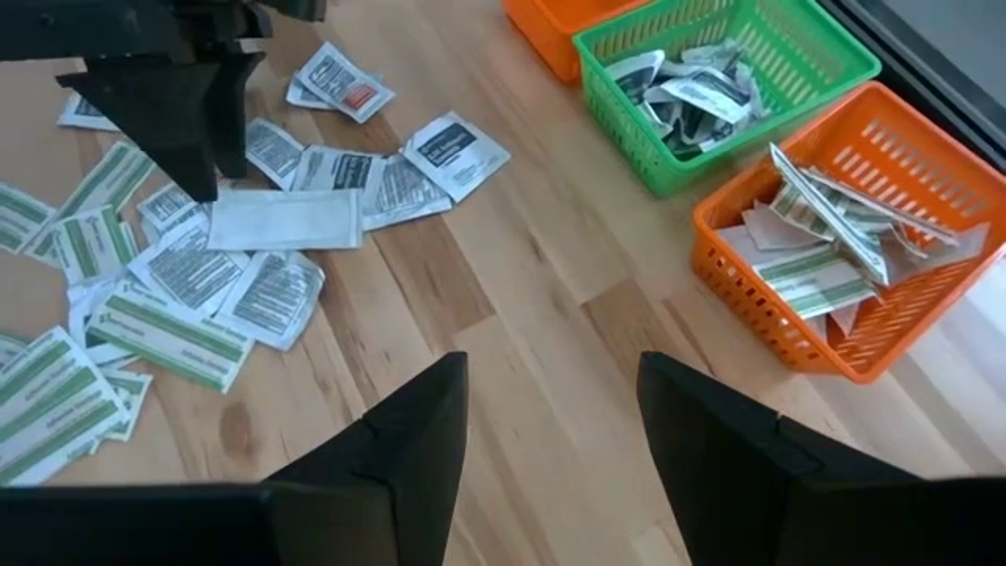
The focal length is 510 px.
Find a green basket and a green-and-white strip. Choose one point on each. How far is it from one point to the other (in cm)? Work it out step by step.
Green basket: at (811, 63), depth ≈ 32.7 cm
Green-and-white strip: at (142, 321), depth ≈ 28.7 cm
Gap in the image plane ≈ 43.7 cm
Depth gap = 32.7 - 28.7 = 4.0 cm
Straight-line distance = √(gap in the image plane² + depth gap²) = √(43.7² + 4.0²) = 43.9 cm
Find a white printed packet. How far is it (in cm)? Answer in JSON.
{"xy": [456, 154], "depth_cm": 33.3}
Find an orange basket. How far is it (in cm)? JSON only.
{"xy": [871, 142], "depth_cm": 30.4}
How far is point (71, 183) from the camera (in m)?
0.32
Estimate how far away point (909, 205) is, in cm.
30.2
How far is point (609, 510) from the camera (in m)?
0.26
